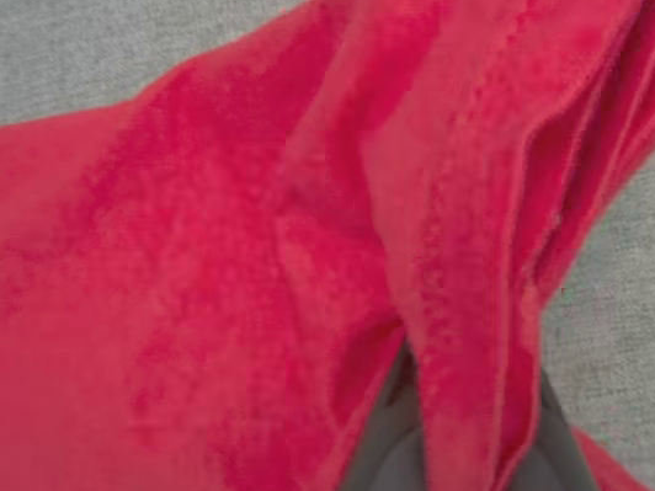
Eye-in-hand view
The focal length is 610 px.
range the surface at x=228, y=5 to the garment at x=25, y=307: 8.4 centimetres
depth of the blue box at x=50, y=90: can't see any blue box
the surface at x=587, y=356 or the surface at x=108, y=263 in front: the surface at x=587, y=356
